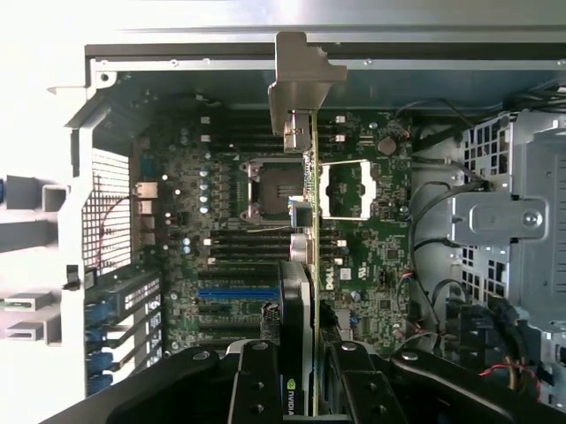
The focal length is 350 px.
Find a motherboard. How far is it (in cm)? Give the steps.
Pixel: (223, 221)
Edge pixels: (142, 229), (407, 231)
Apparent size = sqrt((407 - 142)^2 + (231 - 229)^2) = 265 px
Real size: about 29.8 cm
Distance = focal length * real size / apparent size = 350 * 29.8 / 265 = 39.4 cm
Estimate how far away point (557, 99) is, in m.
0.294
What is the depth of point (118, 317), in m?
0.294
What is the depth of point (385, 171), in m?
0.393
